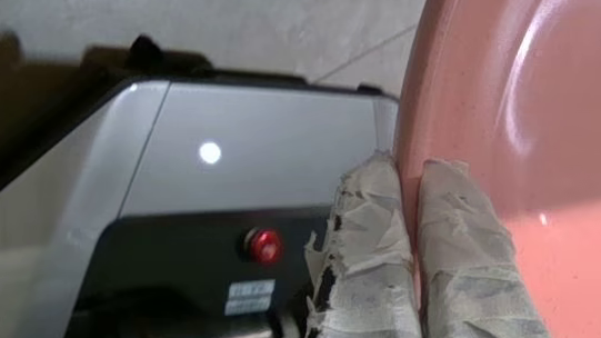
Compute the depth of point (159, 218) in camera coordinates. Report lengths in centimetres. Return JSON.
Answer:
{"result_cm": 50.0}
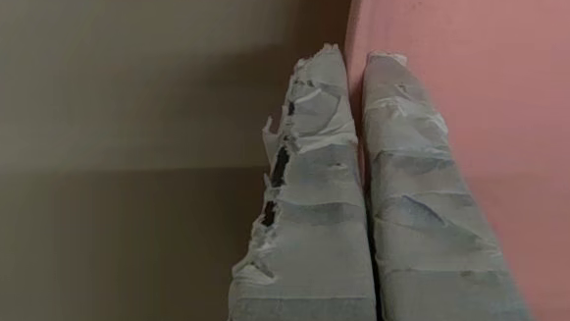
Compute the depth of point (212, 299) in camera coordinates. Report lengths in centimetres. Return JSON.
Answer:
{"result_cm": 20.1}
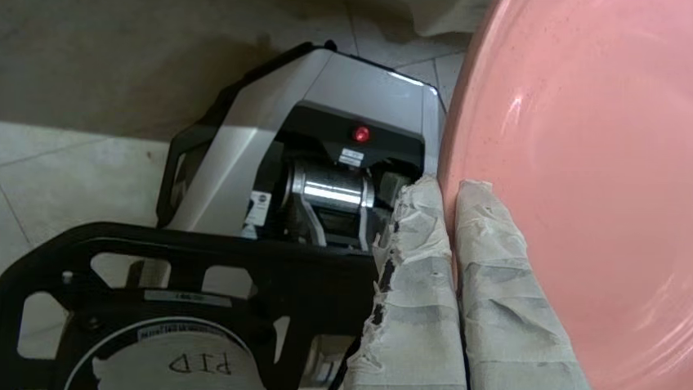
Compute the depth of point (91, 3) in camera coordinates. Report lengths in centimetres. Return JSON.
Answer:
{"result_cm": 99.2}
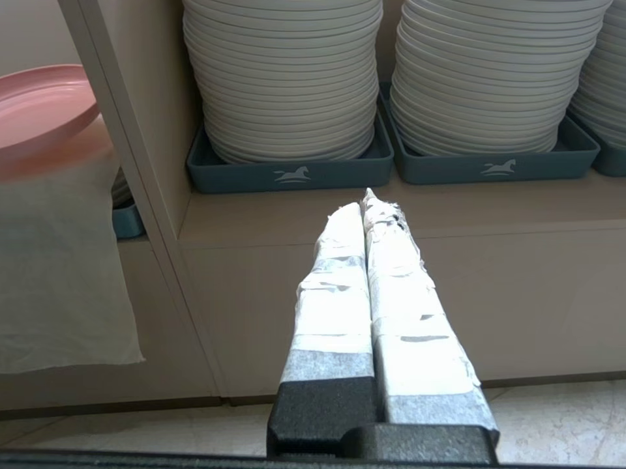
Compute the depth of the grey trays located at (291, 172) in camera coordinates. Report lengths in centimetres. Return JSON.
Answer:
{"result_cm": 52.4}
